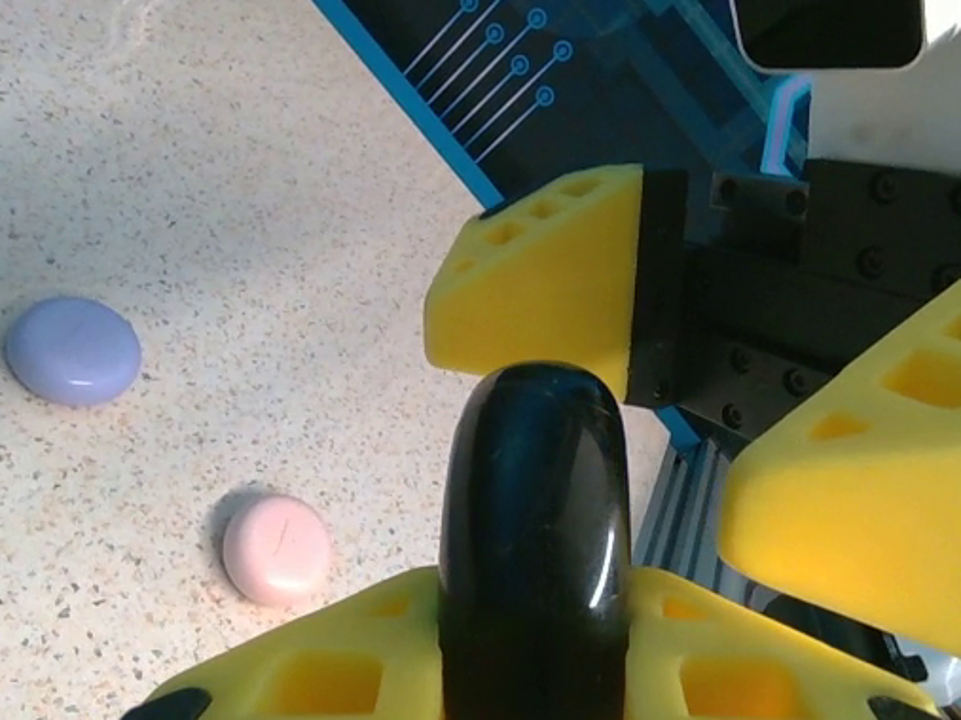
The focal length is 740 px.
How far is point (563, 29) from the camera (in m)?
0.654
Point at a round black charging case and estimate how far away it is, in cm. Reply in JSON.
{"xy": [535, 480], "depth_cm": 7.2}
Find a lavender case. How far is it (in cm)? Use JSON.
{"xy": [72, 351], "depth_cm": 29.6}
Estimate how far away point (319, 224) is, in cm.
48.7
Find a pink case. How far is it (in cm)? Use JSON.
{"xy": [275, 546], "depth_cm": 31.4}
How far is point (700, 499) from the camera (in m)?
0.639
